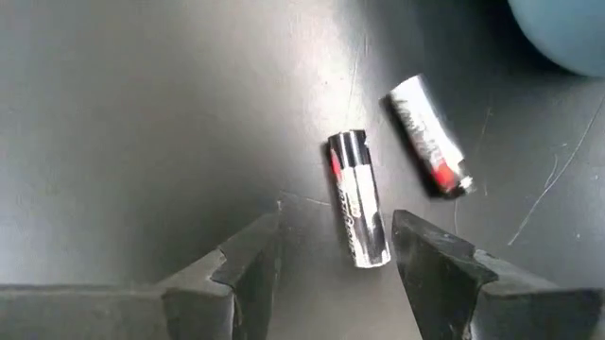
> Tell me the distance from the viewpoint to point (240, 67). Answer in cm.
12.7 cm
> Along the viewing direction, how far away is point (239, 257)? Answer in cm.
7.0 cm
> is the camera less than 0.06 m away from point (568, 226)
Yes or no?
no
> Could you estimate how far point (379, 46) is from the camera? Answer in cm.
13.0 cm
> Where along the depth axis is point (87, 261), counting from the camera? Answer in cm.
12.3 cm
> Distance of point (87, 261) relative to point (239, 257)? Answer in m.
0.093 m
